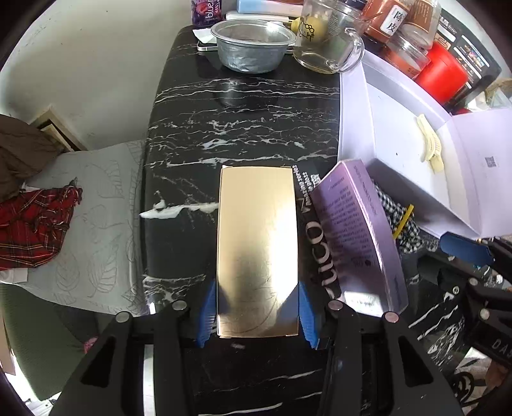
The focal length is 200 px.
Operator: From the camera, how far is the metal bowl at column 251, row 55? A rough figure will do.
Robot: Looks like 15 centimetres.
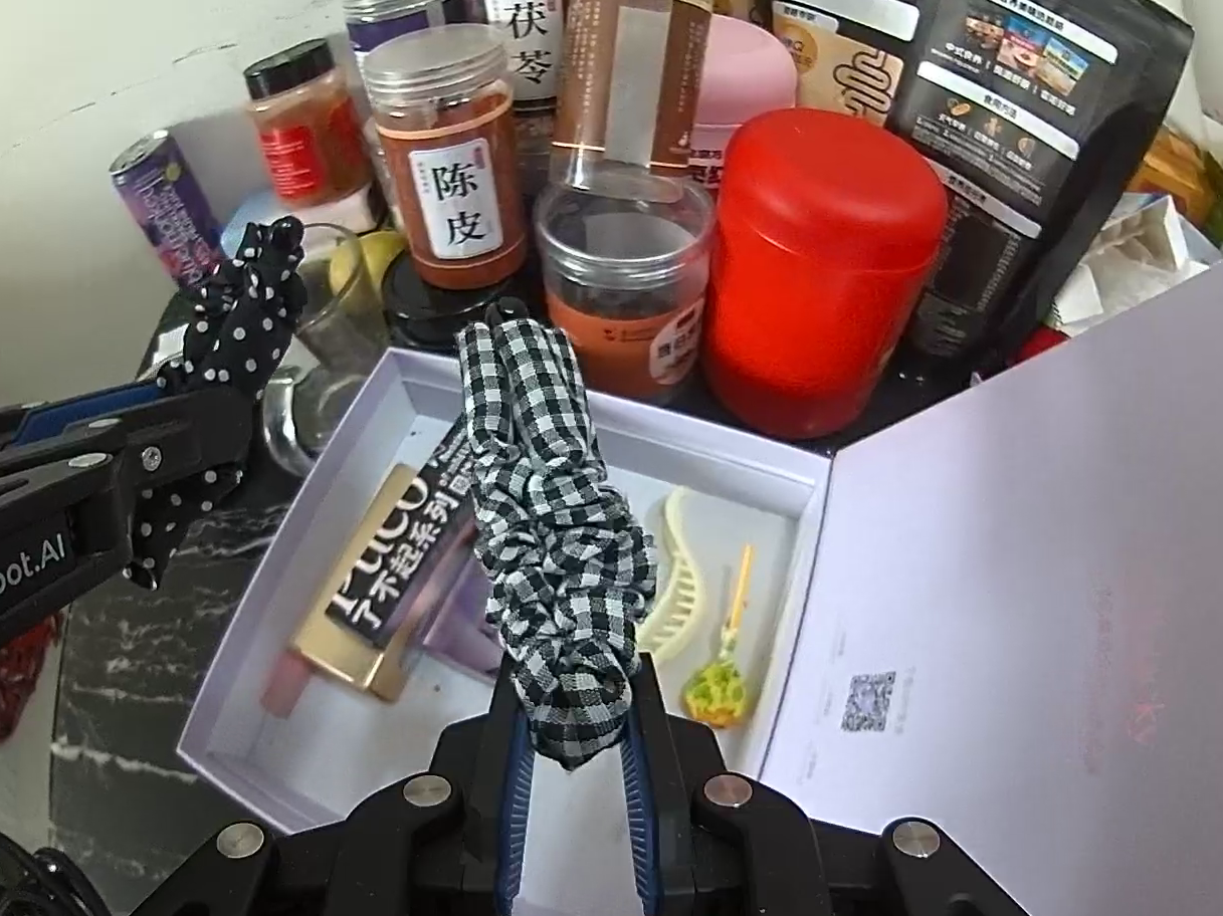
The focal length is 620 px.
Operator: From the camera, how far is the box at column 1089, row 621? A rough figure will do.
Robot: Looks like 11 centimetres.
